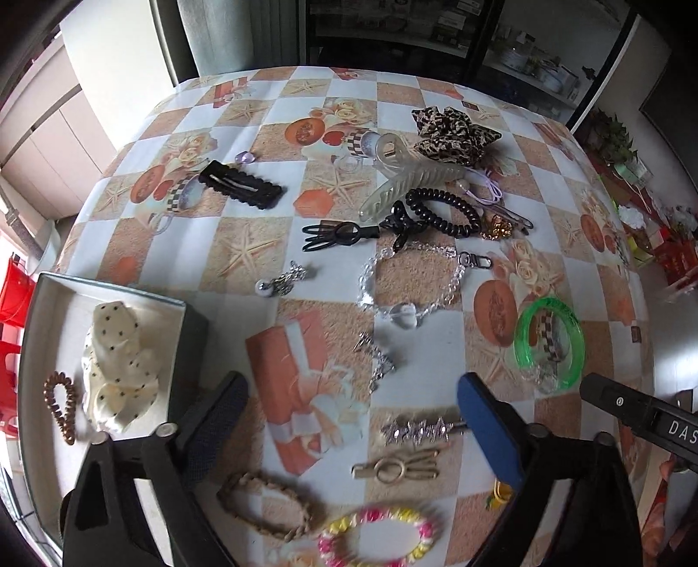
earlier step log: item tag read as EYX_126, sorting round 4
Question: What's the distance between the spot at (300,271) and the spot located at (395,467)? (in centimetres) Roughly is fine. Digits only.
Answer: 14

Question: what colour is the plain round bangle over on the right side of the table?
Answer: it's bright green.

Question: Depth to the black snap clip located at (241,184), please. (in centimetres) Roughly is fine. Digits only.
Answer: 20

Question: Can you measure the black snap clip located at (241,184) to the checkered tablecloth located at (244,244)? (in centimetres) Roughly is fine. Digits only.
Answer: 6

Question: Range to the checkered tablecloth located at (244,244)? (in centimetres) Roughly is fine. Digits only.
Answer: 19

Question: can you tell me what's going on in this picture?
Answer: a gripper is over a table with a patterned checkered cover, with hair clips, hair ties and bracelets spread out on it and an open box on the left.

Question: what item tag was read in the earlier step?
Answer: the item tag was EYX_126.

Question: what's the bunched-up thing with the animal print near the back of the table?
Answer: it's a leopard print scrunchie.

